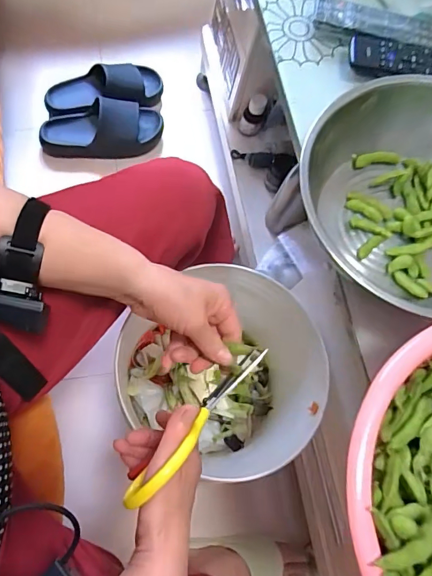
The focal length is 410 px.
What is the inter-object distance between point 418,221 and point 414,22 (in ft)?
0.95

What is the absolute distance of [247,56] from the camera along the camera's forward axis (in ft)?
2.59

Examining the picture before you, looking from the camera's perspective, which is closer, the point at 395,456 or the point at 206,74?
the point at 395,456

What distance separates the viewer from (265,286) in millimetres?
598

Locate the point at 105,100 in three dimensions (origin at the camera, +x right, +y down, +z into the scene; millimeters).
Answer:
(-255, -411, 897)

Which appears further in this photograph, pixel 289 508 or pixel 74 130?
pixel 74 130

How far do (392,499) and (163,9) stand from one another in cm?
117.2

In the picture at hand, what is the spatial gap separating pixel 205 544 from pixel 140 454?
411 millimetres

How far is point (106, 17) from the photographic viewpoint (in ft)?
3.64

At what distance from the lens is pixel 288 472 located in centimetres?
80.7

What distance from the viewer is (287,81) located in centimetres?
58.2

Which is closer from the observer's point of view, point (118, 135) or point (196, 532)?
point (196, 532)

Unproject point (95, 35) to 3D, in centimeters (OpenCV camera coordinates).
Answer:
(-35.1, -69.8, 112.8)

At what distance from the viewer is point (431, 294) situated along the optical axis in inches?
20.02

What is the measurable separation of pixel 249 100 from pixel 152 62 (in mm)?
407

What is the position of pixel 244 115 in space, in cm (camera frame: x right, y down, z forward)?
(4.1, -34.2, 86.4)

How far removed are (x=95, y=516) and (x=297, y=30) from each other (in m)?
0.79

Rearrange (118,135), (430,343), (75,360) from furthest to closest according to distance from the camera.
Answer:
(118,135), (75,360), (430,343)

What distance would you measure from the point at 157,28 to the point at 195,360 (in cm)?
99.8

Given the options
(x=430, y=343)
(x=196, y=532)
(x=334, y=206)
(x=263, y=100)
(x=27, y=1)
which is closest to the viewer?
(x=430, y=343)

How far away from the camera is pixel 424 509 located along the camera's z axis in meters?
0.34

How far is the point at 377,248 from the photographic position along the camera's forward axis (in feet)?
1.71

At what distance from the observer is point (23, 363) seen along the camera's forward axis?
1.338 feet
